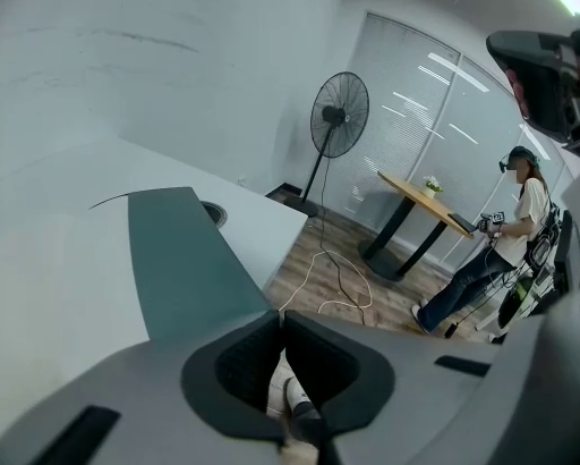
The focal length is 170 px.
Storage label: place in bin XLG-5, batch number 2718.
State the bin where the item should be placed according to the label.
The item should be placed in bin XLG-5.
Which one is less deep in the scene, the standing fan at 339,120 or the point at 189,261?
The point at 189,261
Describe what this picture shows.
A tilted view past a dark gripper shows a white table with a dark green strip on it, a black standing fan, and a person in a cap and white top beside a wooden-topped table.
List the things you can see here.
White table, dark green strip, standing fan, wooden-topped table, potted plant, person, cables, blinds, gripper
